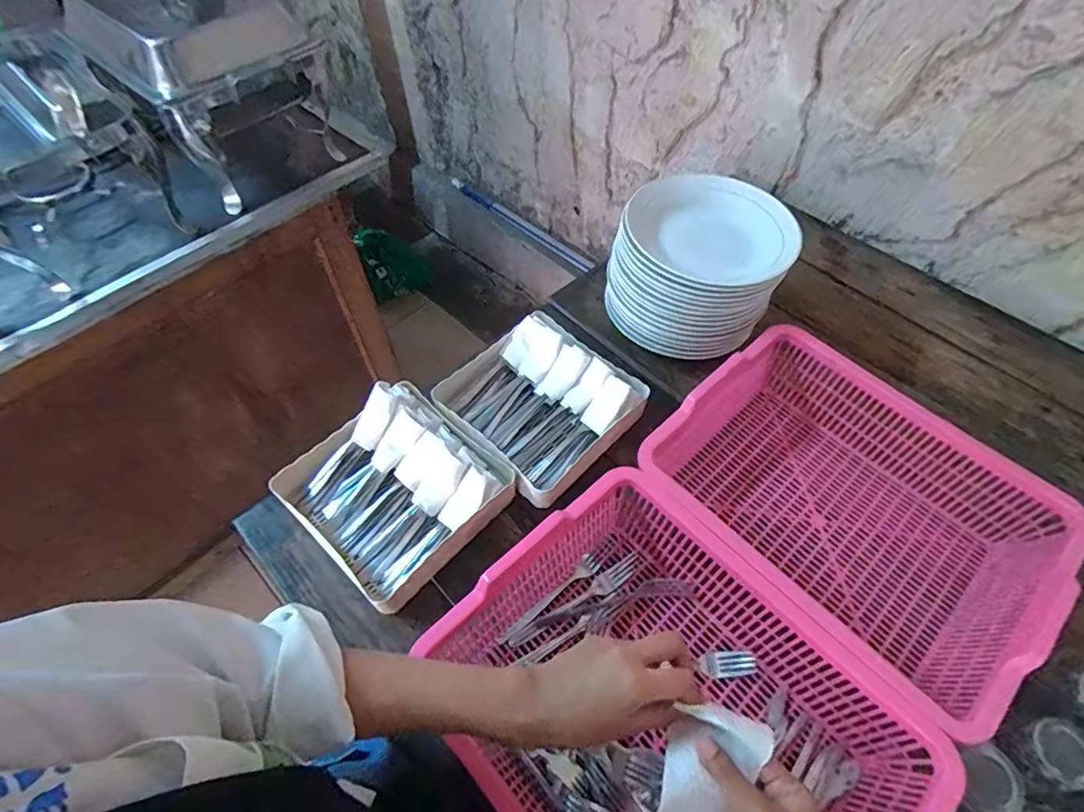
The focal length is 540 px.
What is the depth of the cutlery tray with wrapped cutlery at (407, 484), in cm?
64.1
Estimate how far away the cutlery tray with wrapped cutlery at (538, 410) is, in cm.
71.5
